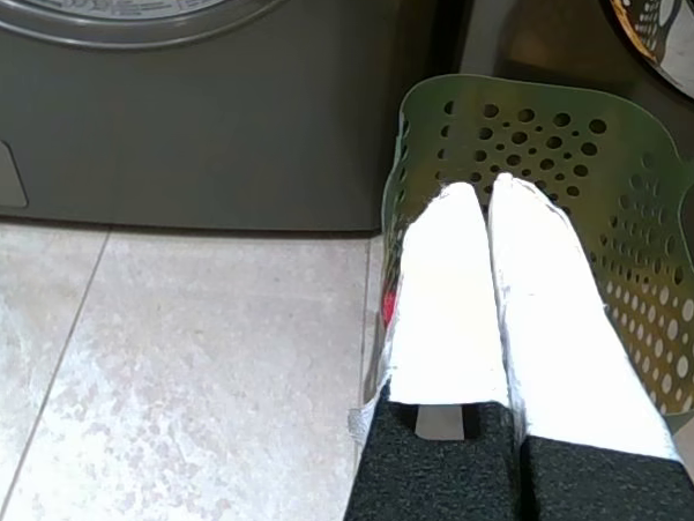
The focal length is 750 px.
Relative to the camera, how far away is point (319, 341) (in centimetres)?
92.3

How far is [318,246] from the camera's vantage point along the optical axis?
1021 millimetres

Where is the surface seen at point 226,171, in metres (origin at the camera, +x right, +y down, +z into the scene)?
(-0.145, -0.111, 0.929)

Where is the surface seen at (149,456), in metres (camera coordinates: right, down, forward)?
(-0.206, 0.205, 0.817)

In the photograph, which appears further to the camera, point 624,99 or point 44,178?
point 44,178

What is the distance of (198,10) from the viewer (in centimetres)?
77.9

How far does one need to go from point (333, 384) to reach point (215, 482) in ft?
0.56

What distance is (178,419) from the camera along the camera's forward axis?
0.85 metres

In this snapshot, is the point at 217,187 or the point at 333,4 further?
the point at 217,187

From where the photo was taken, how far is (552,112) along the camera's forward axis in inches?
30.89

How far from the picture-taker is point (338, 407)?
86.3 centimetres

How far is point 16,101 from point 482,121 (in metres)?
0.51

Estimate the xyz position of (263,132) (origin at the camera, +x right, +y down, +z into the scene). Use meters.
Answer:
(-0.096, -0.152, 0.882)

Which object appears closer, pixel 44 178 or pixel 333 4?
pixel 333 4

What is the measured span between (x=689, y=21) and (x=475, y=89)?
0.22 m

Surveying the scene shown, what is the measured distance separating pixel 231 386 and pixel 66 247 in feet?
0.99

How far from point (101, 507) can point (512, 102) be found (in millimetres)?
593

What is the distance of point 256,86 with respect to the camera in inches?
32.78

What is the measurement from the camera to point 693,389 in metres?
0.61

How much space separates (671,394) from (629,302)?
0.14m

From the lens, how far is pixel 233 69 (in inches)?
32.11
